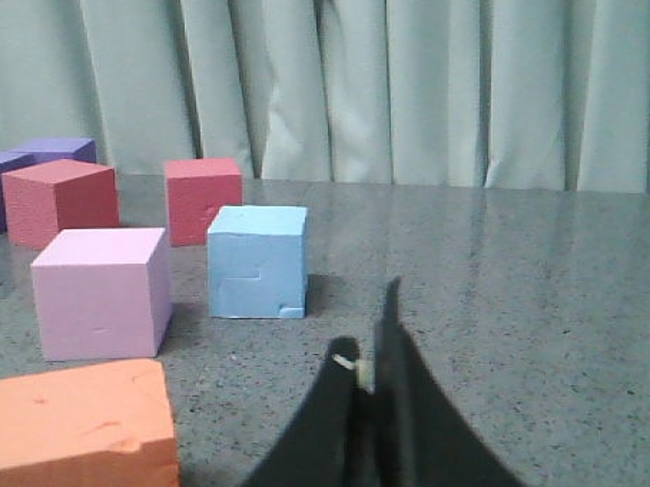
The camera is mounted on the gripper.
How far is the surface at <225, 219> from where the picture was taken? (Unit: cm)
Answer:
It's roughly 47.7 centimeters from the lens.
How far away does the surface at <613, 60> sit from the point where this was shot? (Unit: cm)
Answer:
70.9 centimeters from the camera.
Nearer to camera: the surface at <634, 343>, or the surface at <78, 132>?
Answer:
The surface at <634, 343> is closer.
Tell me the distance between the camera and the surface at <597, 301>. (Unit: cm)
Answer:
49.5 centimeters or so.
